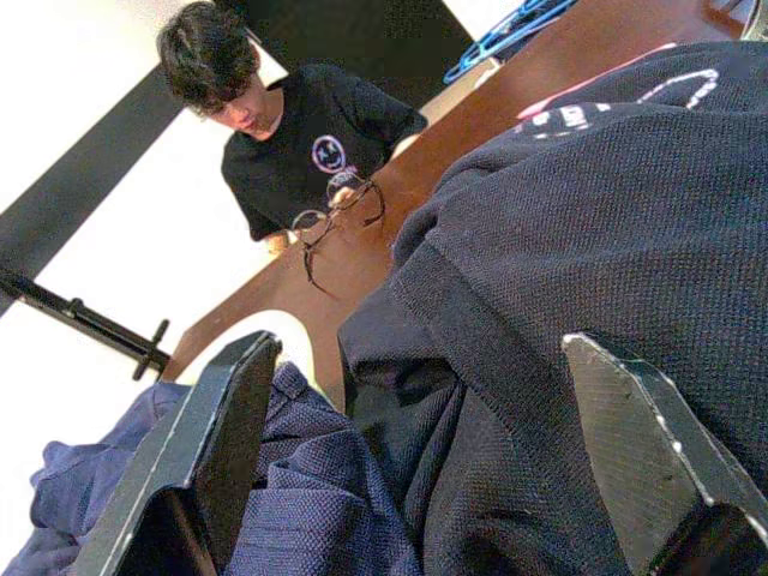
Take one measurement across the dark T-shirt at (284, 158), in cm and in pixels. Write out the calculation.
True size ≈ 39.2 cm
Endpoints: (236, 197), (375, 87)
Size in the image = √((375 - 236)² + (197 - 87)²) = 177 px
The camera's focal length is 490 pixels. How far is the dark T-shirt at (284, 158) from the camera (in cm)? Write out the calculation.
Depth = focal length × true size / size in the image = 490 × 39.2 / 177 = 108.5 cm
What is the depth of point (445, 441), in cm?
21.0
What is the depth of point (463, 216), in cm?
14.7
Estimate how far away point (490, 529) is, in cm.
14.3
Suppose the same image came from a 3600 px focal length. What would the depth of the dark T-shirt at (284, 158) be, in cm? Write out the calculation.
Depth = focal length × true size / size in the image = 3600 × 39.2 / 177 = 797.3 cm
